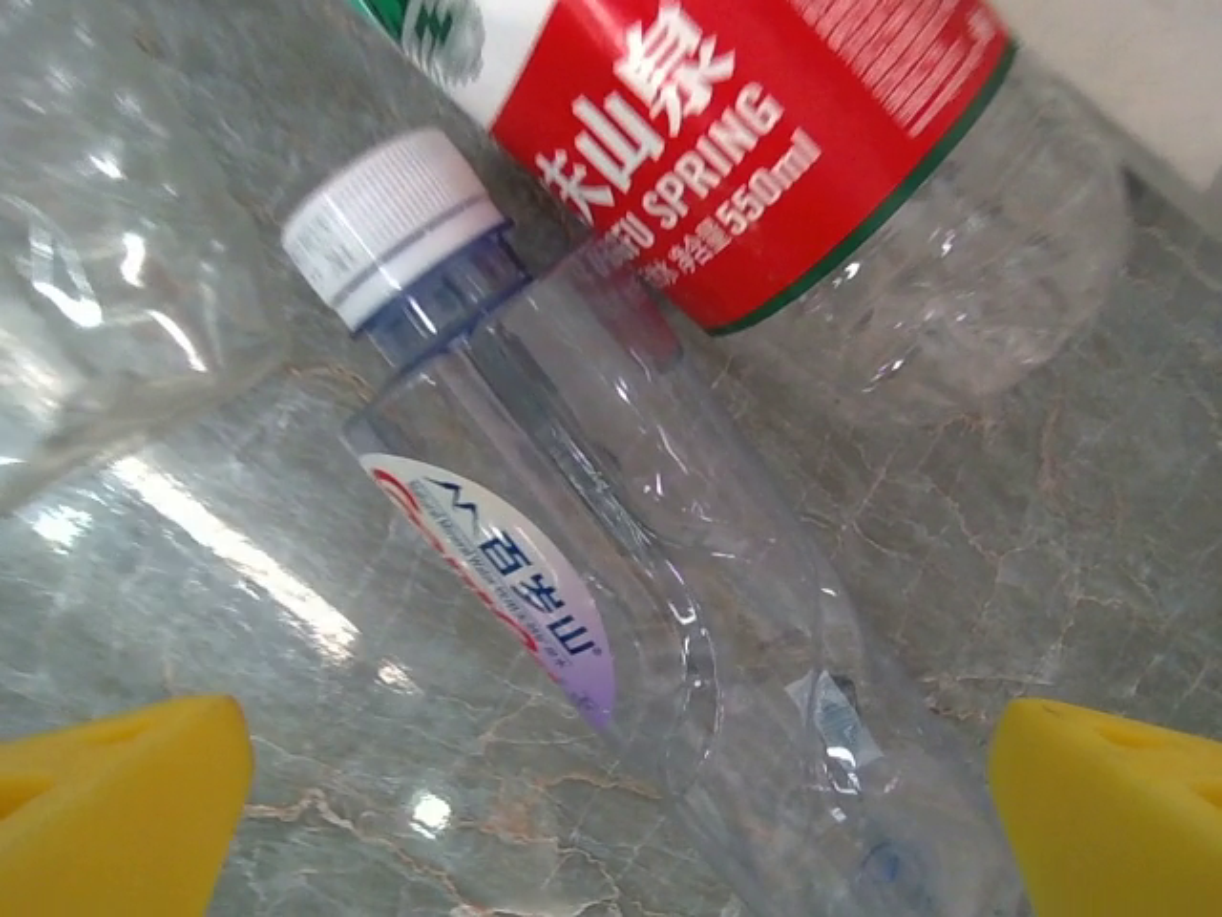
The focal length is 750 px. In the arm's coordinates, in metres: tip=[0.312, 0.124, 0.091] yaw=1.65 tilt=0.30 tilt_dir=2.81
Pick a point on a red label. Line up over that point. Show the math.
Red label: at (736, 142)
Spot straight below the gripper: (600, 642)
Error right in the picture ≈ 0.017 m
Error up in the picture ≈ 0.074 m
Picture right, in the arm's axes = (cos(yaw), sin(yaw)) = (cos(1.65), sin(1.65)) = (-0.079, 0.997)
Picture up, in the arm's axes = (-sin(yaw), cos(yaw)) = (-0.997, -0.079)
Move = error right × picture right + error up × picture up = 0.017 × (-0.079, 0.997) + 0.074 × (-0.997, -0.079) = (-0.075, 0.011) m
Goal = tip + move = (0.312, 0.124) + (-0.075, 0.011) = (0.237, 0.135) m
Length of the move = √((-0.075)² + 0.011²) = 0.076 m
Already lined up (within 0.02 m)? 0.076 ≥ 0.02, so no
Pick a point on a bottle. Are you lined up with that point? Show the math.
Bottle: at (545, 434)
Spot straight below the gripper: (600, 642)
Error right in the picture ≈ -0.008 m
Error up in the picture ≈ 0.034 m
Picture right, in the arm's axes = (cos(yaw), sin(yaw)) = (cos(1.65), sin(1.65)) = (-0.079, 0.997)
Picture up, in the arm's axes = (-sin(yaw), cos(yaw)) = (-0.997, -0.079)
Move = error right × picture right + error up × picture up = -0.008 × (-0.079, 0.997) + 0.034 × (-0.997, -0.079) = (-0.033, -0.011) m
Goal = tip + move = (0.312, 0.124) + (-0.033, -0.011) = (0.279, 0.113) m
Length of the move = √((-0.033)² + (-0.011)²) = 0.035 m
Lined up (within 0.02 m)? 0.035 ≥ 0.02, so no
